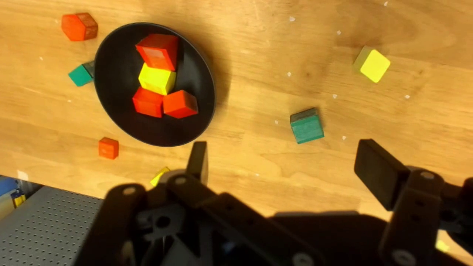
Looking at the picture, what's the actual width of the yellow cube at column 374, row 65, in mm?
Around 40 mm.

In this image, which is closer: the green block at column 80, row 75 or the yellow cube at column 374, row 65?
The yellow cube.

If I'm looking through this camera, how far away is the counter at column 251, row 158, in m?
Around 0.460 m.

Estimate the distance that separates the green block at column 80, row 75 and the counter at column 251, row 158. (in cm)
Around 29.7 cm.

